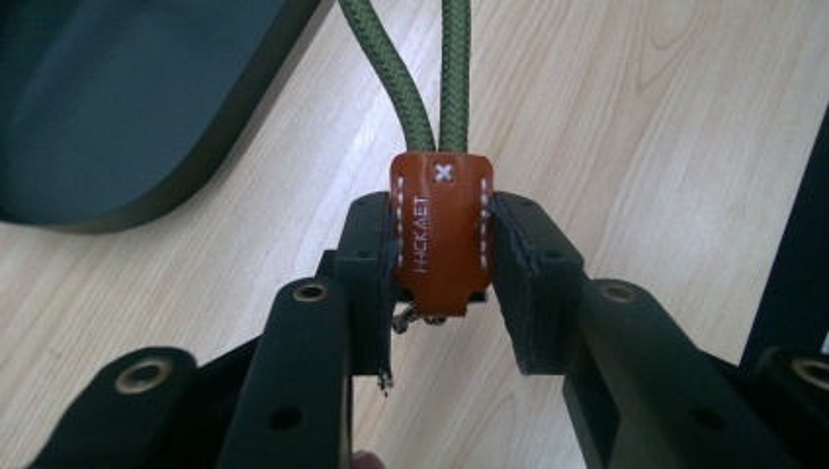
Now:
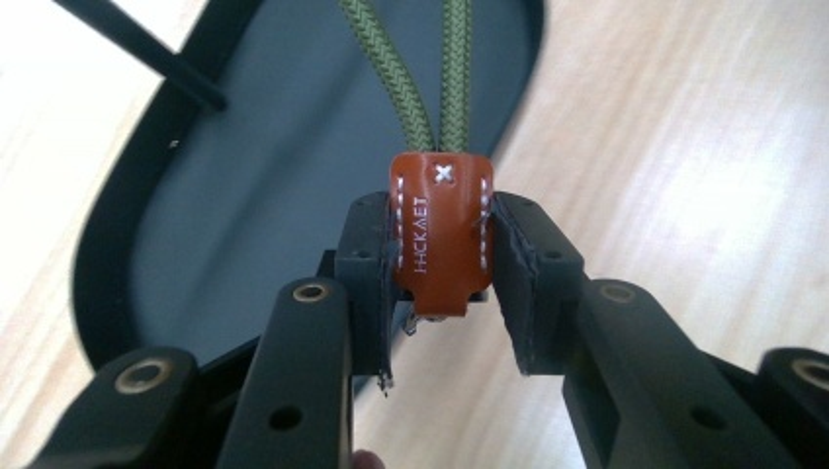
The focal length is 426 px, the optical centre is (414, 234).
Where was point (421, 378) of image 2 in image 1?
[262, 184]
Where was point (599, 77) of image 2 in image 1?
out of view
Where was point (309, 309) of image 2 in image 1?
on the gripper
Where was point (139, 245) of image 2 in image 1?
out of view
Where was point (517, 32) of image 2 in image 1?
out of view
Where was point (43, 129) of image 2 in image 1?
out of view
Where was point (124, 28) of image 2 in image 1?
out of view
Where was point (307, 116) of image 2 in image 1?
out of view
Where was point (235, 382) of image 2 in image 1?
on the gripper
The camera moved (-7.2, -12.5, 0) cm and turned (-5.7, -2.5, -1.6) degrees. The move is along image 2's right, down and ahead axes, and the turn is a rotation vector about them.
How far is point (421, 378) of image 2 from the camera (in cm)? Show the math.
Same point in image 1: (262, 184)
Lens distortion: small
Corrected for the turn = (262, 184) rotated by (5.7, 2.5, 1.6) degrees = (282, 137)
Shift in y = 137 - 378 = -241 px
Pixels from centre = 137 - 234 = -97 px
Depth = (focal length × move down - pixels from centre × move ahead) / shift = (426 × (-12.5) - (-97) × 0) / (-241) = (-5325 - 0) / (-241) = -5325 / (-241) = 22.1 cm
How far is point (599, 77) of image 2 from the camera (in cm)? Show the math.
Same point in image 1: out of view, so can't triangulate
Depth ≈ 22.5 cm
